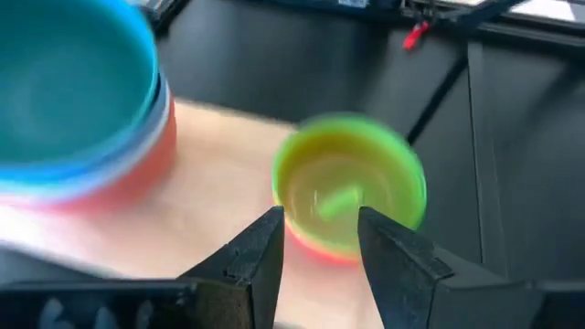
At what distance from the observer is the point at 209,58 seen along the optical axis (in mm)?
461

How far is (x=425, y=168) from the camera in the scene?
0.36 meters

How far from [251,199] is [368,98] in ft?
0.79

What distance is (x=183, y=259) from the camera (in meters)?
0.26

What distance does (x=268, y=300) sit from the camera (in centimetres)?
7.7

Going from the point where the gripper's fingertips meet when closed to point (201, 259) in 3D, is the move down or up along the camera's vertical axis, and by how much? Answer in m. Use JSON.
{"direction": "down", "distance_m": 0.061}

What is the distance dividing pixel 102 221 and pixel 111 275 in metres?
0.05

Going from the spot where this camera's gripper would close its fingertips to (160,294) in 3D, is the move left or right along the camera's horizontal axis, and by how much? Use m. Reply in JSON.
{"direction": "left", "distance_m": 0.026}

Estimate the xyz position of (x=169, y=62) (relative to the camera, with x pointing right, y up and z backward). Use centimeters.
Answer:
(-19.4, 16.2, -45.5)

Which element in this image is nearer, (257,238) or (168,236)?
(257,238)

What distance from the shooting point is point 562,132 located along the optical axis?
40.1 cm

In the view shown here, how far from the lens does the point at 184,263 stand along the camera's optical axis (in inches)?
10.00

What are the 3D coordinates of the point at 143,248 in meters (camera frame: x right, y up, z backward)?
(-0.134, -0.071, -0.260)

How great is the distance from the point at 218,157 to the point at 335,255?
167 millimetres

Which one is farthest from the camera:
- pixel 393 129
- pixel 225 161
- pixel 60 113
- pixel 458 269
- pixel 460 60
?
pixel 460 60

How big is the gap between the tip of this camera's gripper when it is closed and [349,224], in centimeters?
15.0

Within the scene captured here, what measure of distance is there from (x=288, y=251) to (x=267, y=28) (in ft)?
1.31

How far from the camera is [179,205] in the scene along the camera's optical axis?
0.926 feet

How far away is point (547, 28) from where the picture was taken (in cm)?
52.1

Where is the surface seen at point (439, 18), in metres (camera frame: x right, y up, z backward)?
(0.254, 0.262, -0.516)

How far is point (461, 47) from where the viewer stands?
0.49 m

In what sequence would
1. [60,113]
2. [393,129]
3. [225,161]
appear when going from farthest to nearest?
[393,129]
[225,161]
[60,113]

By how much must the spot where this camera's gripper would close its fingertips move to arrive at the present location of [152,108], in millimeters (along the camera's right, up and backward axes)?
(-113, 62, -102)

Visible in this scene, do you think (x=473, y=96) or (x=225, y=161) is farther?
(x=473, y=96)

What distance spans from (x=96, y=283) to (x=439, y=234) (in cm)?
34.4

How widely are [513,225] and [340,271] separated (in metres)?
0.22
